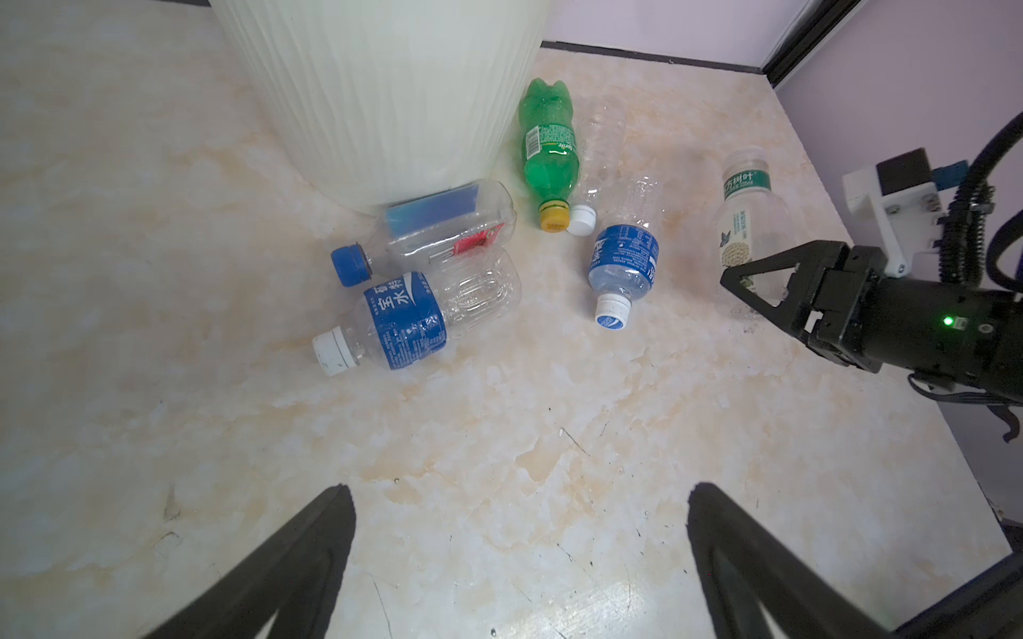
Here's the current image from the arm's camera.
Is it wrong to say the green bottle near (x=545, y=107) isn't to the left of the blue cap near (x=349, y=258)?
No.
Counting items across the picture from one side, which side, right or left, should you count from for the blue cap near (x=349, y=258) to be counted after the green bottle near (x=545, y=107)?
Right.
